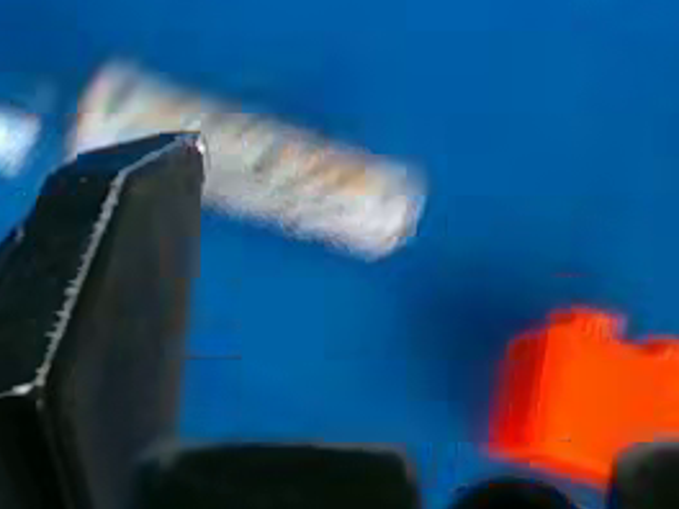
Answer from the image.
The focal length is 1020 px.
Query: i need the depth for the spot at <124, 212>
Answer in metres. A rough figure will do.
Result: 0.08 m
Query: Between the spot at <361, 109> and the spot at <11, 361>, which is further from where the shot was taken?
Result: the spot at <361, 109>
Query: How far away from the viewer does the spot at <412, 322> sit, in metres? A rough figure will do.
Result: 0.16 m
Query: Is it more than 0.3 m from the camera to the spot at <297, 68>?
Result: no
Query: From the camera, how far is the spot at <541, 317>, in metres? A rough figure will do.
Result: 0.17 m
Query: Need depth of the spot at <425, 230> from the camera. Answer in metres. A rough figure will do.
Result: 0.16 m
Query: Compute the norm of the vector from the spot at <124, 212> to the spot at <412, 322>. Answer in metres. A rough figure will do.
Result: 0.09 m
